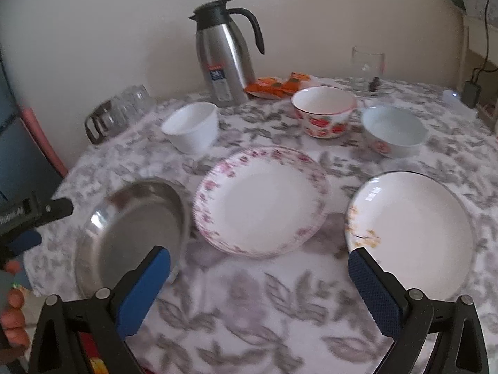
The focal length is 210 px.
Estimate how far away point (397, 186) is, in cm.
24.4
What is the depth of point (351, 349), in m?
0.147
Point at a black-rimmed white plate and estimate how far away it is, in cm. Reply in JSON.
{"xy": [410, 232], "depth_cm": 21.1}
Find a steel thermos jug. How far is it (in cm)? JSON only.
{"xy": [224, 51], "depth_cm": 41.9}
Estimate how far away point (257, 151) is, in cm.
33.4
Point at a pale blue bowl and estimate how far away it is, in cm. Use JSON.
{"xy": [393, 129], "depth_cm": 30.8}
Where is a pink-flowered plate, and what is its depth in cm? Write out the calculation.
Location: (261, 197)
Opposite edges: (193, 201), (326, 201)
Size in the image = 326 - 193 = 133 px
Physical size ~ 17.4 cm
Distance = focal length * physical size / size in the image = 210 * 17.4 / 133 = 27.5 cm
